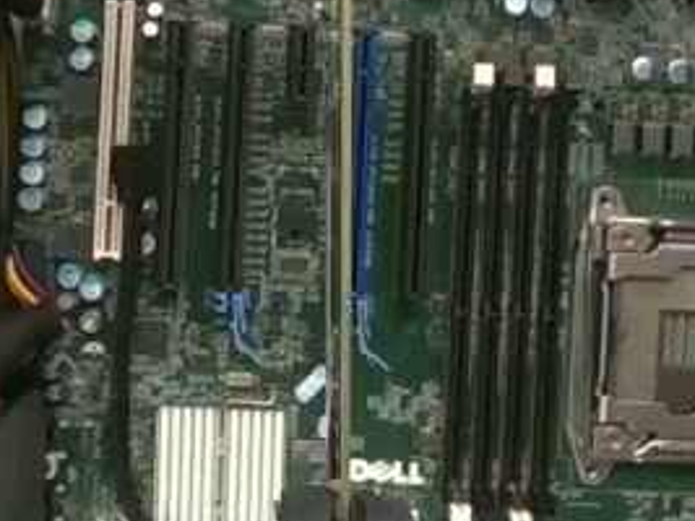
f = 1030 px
What is the true 3D distance from point column 368, row 334 to point column 459, row 113?
[1] 3.2 in
[2] 6.6 in
1
How far apart are point column 381, row 457 and point column 665, row 220 in real space, point to point?
[1] 9.8 in
[2] 5.0 in
2
what is distance of point column 368, row 334 to the camera
[1] 26.7 in
[2] 13.9 in
[3] 98.4 in
[4] 51.2 in
2
